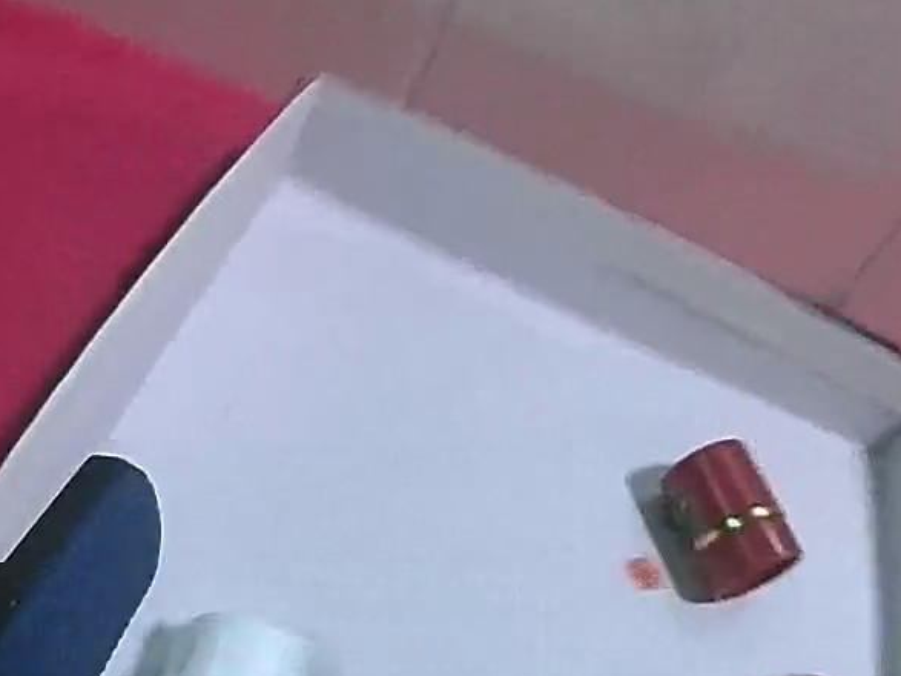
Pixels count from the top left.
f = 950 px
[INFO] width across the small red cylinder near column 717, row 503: 3.0 centimetres
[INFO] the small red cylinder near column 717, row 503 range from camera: 26.0 centimetres
